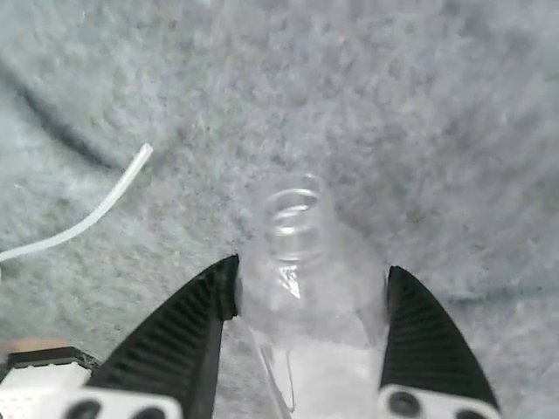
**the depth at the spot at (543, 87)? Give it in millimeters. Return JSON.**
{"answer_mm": 93}

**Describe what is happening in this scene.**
A gripper with two black fingers is holding a clear plastic bottle with no lid on it. Below is a grey, fabric-like surface with a thin white cord lying on the left. Part of a small black and white object shows in the lower left corner.

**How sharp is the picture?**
The picture is rather soft and blurry, with little fine detail.

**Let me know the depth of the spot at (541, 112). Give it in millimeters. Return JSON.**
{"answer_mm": 97}

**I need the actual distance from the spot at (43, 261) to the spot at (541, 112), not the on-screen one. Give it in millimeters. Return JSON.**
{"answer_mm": 177}

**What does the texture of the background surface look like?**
Mottled and slightly fuzzy

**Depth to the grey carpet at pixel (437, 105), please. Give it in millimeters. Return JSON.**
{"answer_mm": 100}

